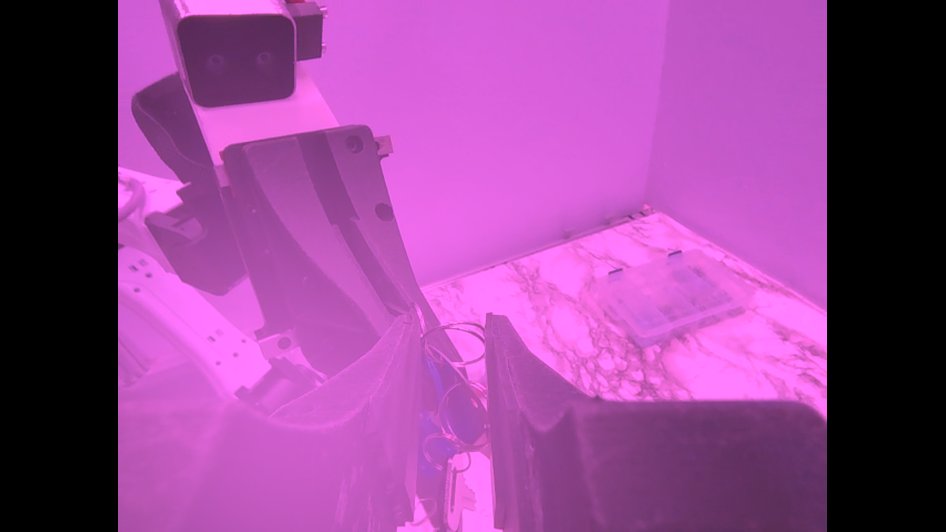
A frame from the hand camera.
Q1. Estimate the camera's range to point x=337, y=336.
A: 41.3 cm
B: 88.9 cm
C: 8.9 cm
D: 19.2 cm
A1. D

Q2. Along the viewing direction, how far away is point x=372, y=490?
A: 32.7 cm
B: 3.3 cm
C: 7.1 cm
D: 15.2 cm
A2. C

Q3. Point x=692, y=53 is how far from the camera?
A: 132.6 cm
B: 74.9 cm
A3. B

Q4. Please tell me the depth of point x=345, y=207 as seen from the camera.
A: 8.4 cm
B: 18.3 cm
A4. B

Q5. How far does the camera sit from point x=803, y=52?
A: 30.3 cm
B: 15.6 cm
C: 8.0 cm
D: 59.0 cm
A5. D

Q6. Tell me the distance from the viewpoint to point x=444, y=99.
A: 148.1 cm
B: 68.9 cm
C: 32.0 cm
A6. B

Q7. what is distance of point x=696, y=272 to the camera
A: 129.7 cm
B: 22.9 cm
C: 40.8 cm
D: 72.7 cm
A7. D

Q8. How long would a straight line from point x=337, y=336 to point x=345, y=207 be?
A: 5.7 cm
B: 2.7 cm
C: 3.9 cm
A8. A

